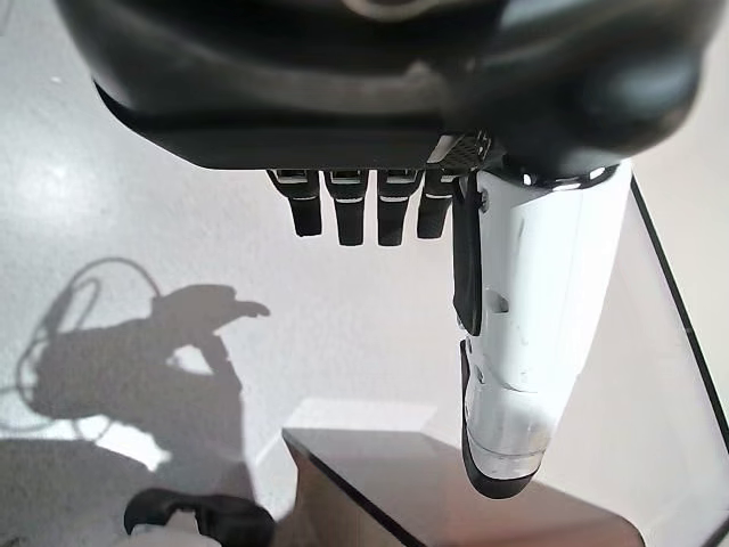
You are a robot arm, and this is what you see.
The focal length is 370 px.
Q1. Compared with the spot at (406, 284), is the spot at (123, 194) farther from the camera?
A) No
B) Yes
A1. A)

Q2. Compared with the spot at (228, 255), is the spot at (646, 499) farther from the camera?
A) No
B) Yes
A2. B)

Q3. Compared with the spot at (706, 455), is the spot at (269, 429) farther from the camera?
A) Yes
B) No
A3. B)

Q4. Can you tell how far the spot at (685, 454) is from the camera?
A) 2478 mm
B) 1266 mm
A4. B)

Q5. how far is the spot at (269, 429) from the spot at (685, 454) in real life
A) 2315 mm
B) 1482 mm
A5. B)

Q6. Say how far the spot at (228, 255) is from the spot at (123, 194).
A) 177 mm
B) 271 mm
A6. A)

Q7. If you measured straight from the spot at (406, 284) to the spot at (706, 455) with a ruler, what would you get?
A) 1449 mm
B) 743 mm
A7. A)

